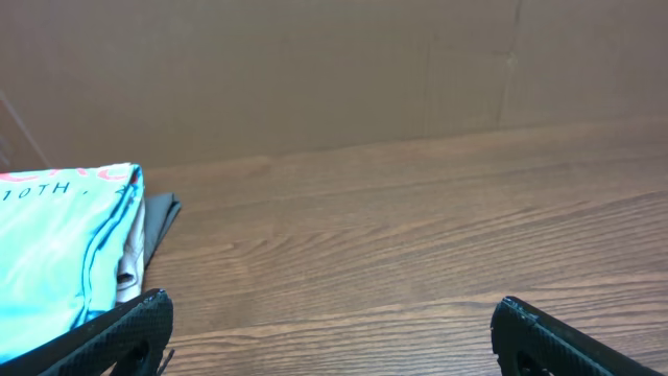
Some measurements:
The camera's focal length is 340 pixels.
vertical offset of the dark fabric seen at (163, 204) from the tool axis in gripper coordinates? 0.139 metres down
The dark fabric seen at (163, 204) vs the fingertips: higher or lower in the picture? Higher
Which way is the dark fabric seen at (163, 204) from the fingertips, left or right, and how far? 0.225 metres left
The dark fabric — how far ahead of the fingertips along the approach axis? About 0.314 metres
